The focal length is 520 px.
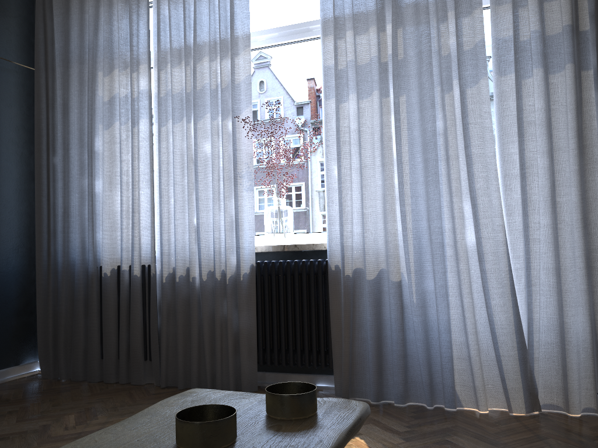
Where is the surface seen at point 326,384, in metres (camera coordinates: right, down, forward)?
(0.16, 0.87, 2.96)

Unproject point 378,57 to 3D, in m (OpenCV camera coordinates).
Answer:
(0.42, -0.92, 2.73)

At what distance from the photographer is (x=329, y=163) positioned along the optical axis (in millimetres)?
2818

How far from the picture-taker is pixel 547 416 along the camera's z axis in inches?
93.0

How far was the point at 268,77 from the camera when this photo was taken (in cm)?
340

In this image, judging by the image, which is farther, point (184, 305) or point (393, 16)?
point (184, 305)

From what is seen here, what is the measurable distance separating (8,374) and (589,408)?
3437 millimetres

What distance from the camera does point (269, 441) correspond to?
1.96ft

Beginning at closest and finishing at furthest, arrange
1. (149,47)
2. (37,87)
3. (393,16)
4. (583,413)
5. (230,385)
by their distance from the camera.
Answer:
(583,413)
(393,16)
(230,385)
(149,47)
(37,87)

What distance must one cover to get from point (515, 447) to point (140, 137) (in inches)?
105

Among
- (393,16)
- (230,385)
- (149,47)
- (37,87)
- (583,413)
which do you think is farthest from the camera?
(37,87)

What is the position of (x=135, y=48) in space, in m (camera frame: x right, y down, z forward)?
(-1.03, -1.16, 3.27)

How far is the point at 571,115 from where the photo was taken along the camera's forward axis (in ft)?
8.02

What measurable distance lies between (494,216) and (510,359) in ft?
2.22

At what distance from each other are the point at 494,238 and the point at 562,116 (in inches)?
25.6

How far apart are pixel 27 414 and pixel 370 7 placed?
2.79 meters

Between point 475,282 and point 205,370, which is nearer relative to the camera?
point 475,282

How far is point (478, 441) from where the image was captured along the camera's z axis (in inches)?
81.7

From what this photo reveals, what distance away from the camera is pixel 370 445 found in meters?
2.07

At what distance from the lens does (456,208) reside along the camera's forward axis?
2523mm

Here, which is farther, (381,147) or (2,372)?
(2,372)

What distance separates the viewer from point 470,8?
2581 mm

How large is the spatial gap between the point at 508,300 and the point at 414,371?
1.92ft
